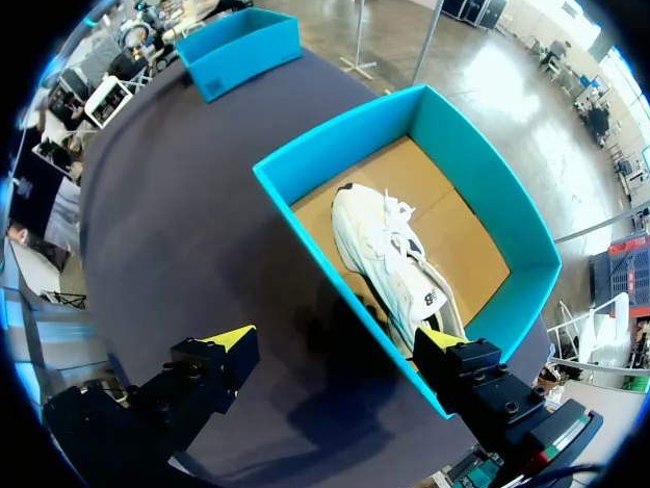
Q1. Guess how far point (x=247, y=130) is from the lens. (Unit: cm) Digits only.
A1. 40.6

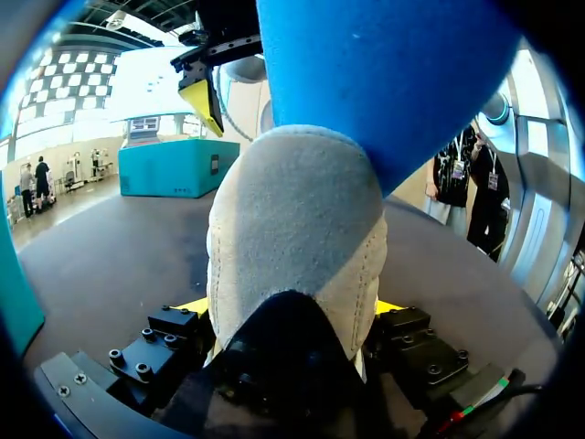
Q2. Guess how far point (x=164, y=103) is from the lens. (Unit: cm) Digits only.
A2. 103.0

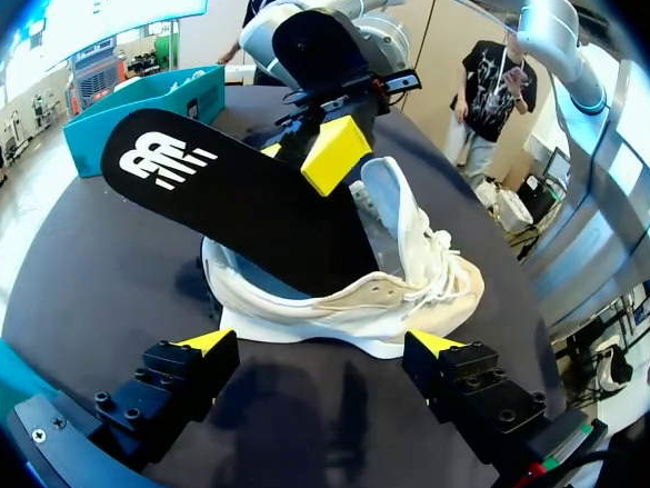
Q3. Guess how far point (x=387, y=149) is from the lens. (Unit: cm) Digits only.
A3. 51.7

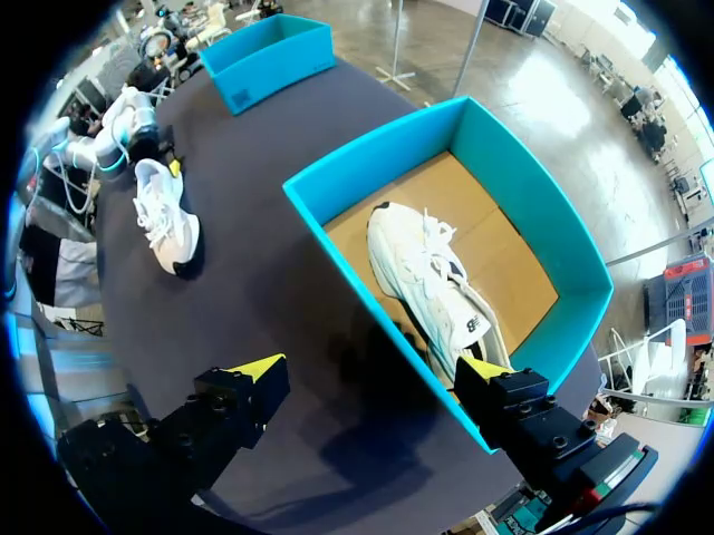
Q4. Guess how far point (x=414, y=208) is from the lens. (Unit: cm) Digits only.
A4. 36.4

